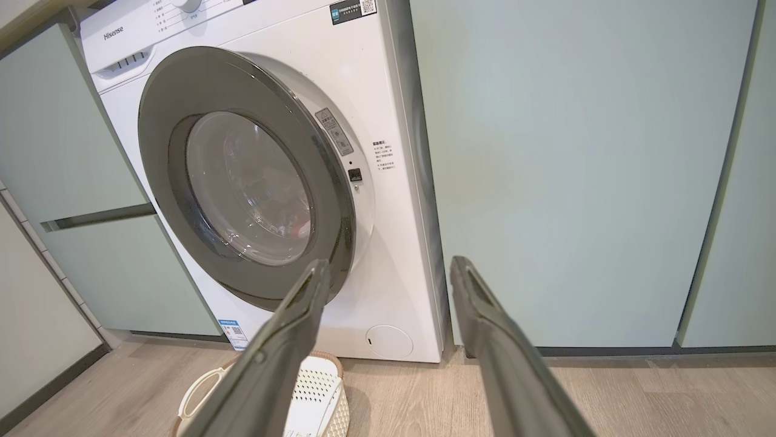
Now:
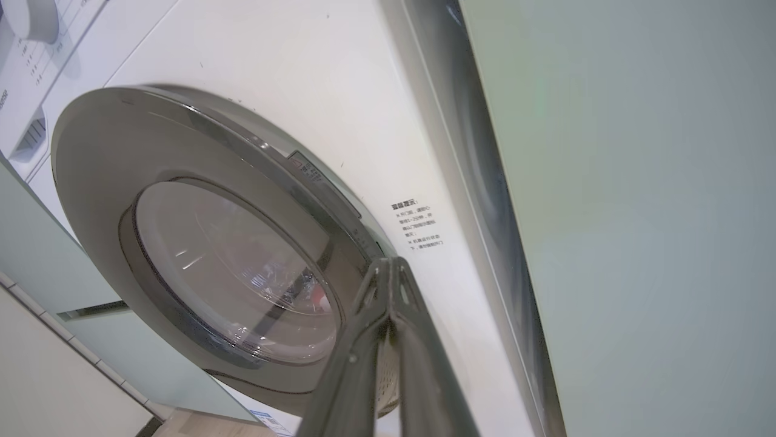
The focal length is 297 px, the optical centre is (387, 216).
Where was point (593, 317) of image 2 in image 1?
[462, 219]
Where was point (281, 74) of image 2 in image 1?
[332, 66]
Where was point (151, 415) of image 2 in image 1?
[101, 341]
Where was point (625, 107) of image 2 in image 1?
[476, 111]
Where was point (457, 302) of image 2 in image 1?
[396, 205]
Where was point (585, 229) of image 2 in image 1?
[459, 167]
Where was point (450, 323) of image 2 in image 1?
[390, 220]
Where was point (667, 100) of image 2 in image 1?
[491, 111]
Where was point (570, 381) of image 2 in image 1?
[451, 266]
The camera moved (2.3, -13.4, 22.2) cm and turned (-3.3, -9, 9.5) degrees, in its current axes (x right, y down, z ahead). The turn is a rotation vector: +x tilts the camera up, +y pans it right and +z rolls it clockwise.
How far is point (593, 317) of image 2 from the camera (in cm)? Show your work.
Match in image 1: (462, 219)
Lens distortion: small
With the camera's turn undone = (462, 219) rotated by (3.3, 9, -9.5) degrees = (512, 184)
Parallax in y = 184 − 317 = -133 px
Pixels from centre = 184 − 216 = -32 px
Depth = (focal length × move down − pixels from centre × move ahead) ÷ parallax = (297 × (-13.4) − (-32) × 22.2) ÷ (-133) = (-3979.8 − (-710.4)) ÷ (-133) = -3269.4 ÷ (-133) = 24.6 cm
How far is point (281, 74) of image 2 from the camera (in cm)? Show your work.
Match in image 1: (332, 66)
Lens distortion: small
With the camera's turn undone = (332, 66) rotated by (3.3, 9, -9.5) degrees = (353, 55)
Parallax in x = 353 − 281 = 72 px
Pixels from centre = 353 − 387 = -34 px
Depth = (focal length × move right − pixels from centre × move ahead) ÷ parallax = (297 × 2.3 − (-34) × 22.2) ÷ 72 = (683.1 − (-754.8)) ÷ 72 = 1437.9 ÷ 72 = 20.0 cm
